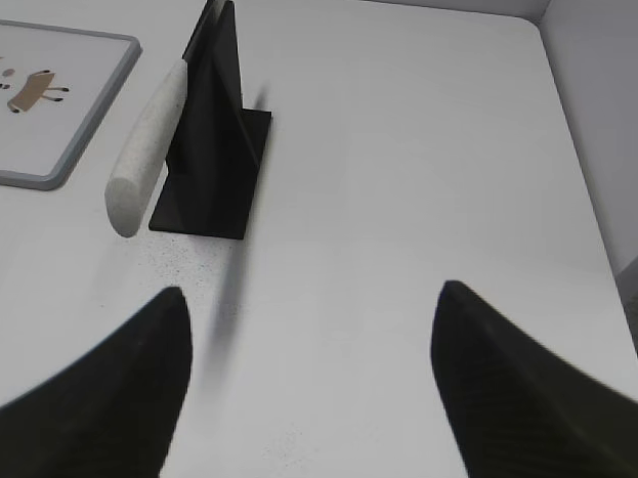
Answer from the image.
How far off is the stand seen at (212, 145) from whoever took this picture? Answer in a sentence.
The camera is 0.391 m from the stand seen at (212, 145).

Now determine: pixel (130, 252) or pixel (571, 10), which is farther from the camera? Answer in a sentence.
It's pixel (571, 10).

Kindly provide the distance between pixel (571, 10) and the white handle seen at (145, 145). Tell me briefly.
roughly 0.522 m

What's the range from the camera to the white handle seen at (145, 145)? Tell me briefly.
0.267 m.

Say whether pixel (448, 339) sits closer to the lens than pixel (510, 424) does. True or false?
false

Judging by depth only, is pixel (1, 116) nearer to the viewer than pixel (426, 50)? True or false?
true

